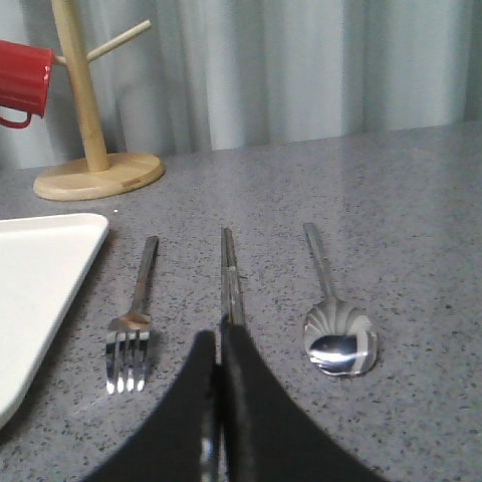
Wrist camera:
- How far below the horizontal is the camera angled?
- 25°.
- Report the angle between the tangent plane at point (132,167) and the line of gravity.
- 89°.
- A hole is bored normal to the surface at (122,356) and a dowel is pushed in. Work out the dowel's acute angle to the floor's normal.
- 37°.
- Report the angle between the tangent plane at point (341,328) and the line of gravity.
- 82°.
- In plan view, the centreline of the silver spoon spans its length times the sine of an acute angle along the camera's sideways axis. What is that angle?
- 2°.
